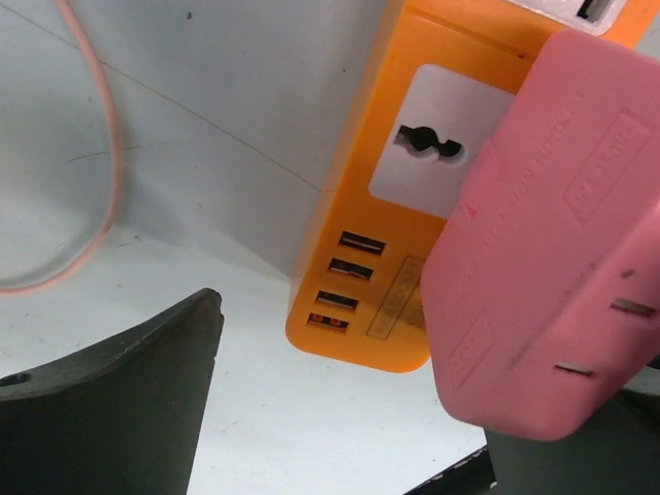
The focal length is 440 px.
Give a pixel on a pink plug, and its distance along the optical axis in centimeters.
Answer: (602, 227), 6.1 cm
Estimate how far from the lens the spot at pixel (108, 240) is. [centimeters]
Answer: 16.3
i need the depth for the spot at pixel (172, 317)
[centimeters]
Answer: 11.6
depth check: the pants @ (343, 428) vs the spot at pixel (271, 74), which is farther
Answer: No pants in view.
